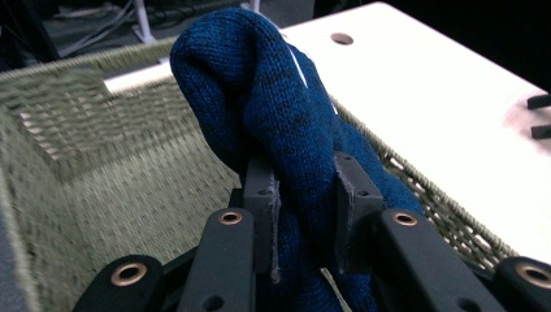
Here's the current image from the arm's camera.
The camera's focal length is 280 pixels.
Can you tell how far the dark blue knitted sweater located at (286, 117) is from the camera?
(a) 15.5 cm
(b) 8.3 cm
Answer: b
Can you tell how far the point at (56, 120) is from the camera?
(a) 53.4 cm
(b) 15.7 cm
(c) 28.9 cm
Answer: c
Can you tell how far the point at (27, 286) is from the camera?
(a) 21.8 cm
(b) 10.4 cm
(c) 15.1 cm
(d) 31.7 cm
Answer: c
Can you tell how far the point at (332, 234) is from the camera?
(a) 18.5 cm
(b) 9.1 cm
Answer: b
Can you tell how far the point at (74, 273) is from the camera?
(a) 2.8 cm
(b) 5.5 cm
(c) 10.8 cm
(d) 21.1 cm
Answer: d
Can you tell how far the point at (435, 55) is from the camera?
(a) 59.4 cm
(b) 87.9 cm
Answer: a
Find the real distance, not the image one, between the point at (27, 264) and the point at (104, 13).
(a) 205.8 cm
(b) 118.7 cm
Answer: a
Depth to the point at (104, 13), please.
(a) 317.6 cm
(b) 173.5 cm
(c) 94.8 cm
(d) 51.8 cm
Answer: b
